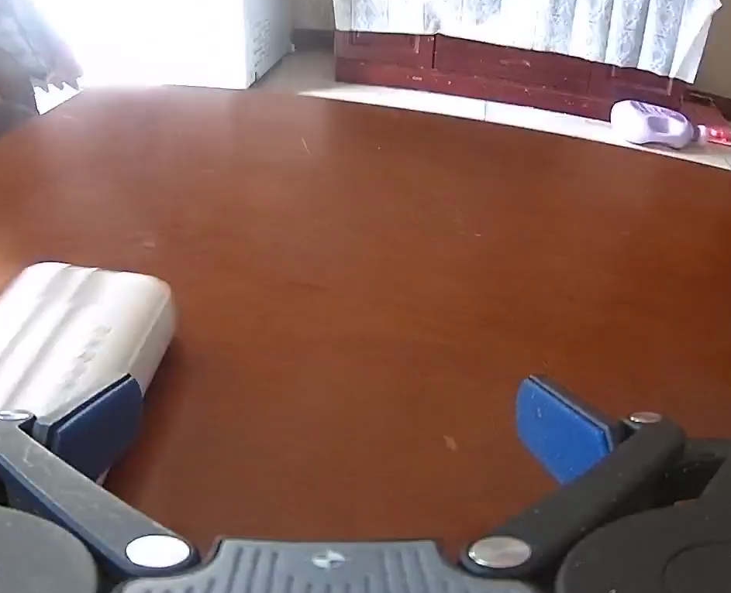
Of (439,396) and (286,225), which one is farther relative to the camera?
(286,225)

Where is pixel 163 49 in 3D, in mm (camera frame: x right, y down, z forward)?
(-679, -831, 1750)

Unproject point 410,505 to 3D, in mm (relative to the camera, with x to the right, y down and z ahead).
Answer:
(16, 71, 187)

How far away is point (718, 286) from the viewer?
29.6 centimetres

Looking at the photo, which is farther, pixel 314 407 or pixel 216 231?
pixel 216 231

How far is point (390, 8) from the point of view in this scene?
1722 millimetres

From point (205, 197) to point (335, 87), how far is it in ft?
5.552

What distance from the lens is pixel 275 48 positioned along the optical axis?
1971 mm

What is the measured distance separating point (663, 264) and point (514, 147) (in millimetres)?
166

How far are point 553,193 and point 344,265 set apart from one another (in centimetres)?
16.7

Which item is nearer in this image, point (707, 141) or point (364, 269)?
point (364, 269)

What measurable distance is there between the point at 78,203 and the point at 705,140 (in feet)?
6.367

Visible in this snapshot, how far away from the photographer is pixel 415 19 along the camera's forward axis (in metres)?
1.725

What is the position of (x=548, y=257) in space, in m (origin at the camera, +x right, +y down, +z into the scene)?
(0.101, -0.020, 0.310)

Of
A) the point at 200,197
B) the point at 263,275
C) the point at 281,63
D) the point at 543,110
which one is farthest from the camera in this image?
the point at 281,63

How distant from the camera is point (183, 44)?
1.722 metres

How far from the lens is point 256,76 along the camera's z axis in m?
1.828

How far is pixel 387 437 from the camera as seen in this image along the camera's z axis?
21.0 centimetres

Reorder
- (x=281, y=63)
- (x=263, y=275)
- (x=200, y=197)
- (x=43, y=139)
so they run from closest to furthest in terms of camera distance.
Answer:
(x=263, y=275) < (x=200, y=197) < (x=43, y=139) < (x=281, y=63)

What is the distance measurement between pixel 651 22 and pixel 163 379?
5.948ft

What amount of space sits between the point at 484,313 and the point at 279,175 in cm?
17.3

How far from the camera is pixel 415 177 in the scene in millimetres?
376

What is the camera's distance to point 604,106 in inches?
68.06
